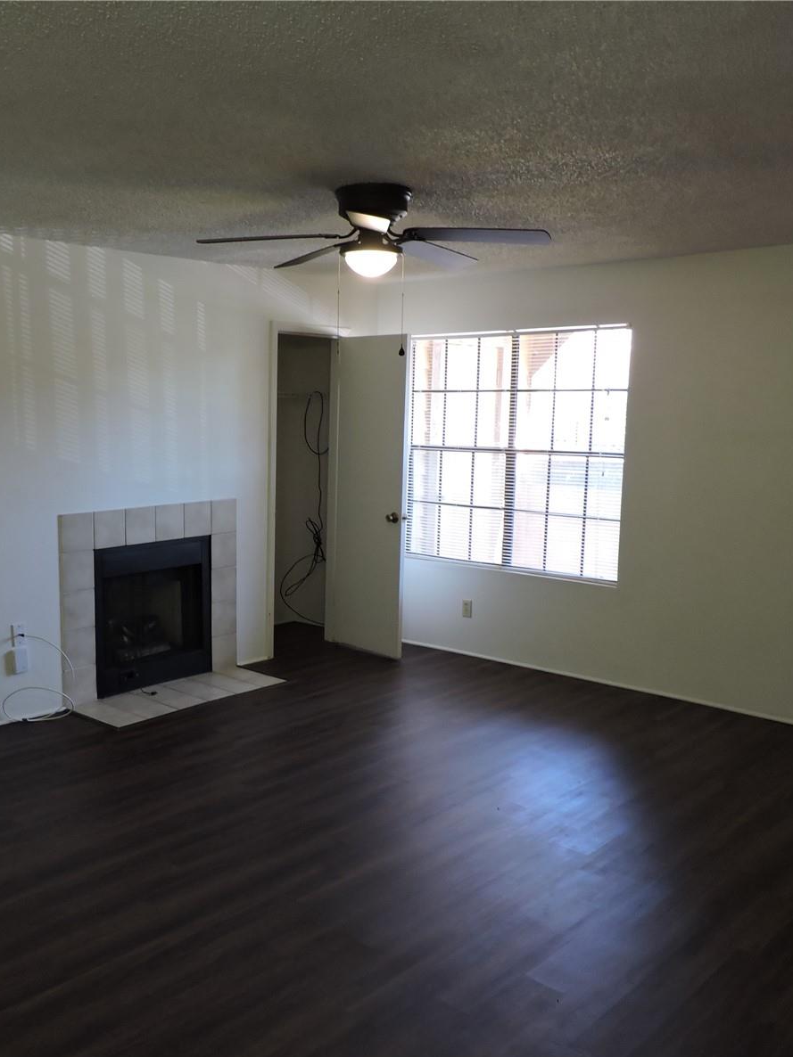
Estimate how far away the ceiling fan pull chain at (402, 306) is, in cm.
375.6
